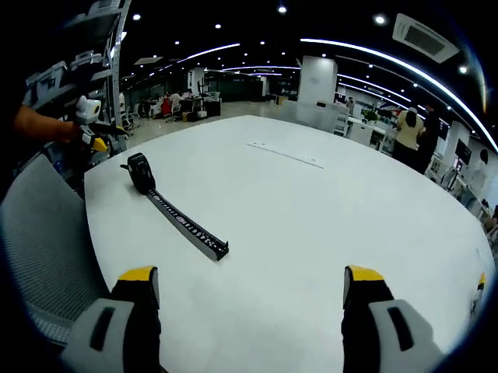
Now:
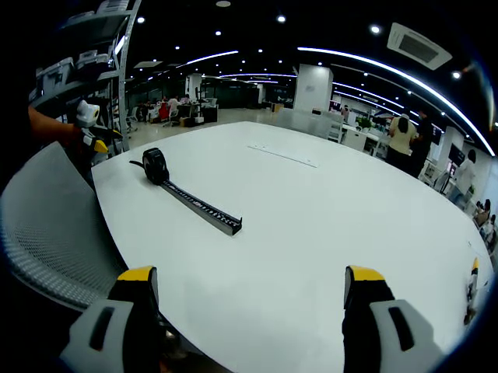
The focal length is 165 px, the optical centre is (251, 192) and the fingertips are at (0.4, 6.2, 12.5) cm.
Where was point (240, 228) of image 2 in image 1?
[226, 253]
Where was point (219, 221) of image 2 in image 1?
[203, 243]
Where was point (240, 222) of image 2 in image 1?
[227, 246]
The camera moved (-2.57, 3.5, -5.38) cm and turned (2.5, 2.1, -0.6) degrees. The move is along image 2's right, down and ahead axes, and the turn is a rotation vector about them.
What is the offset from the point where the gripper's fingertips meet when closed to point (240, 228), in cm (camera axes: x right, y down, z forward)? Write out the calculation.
In image 1: (226, 253)
Lens distortion: too large to triangulate
Depth by eye: about 27.8 cm
Right of the camera: about -2.0 cm
Down from the camera: about 6.3 cm
From the fingertips = (right, down, depth) - fingertips = (-2.0, 6.3, 27.8) - (0.4, 6.2, 12.5) = (-2.4, 0.1, 15.3) cm
Is that point where the fingertips would close? no
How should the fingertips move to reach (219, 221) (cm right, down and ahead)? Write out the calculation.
In image 1: (203, 243)
Lens distortion: too large to triangulate
Depth by eye: about 27.6 cm
Right of the camera: about -5.5 cm
Down from the camera: about 4.9 cm
From the fingertips = (right, down, depth) - fingertips = (-5.5, 4.9, 27.6) - (0.4, 6.2, 12.5) = (-5.9, -1.3, 15.1) cm
Is that point where the fingertips would close? no
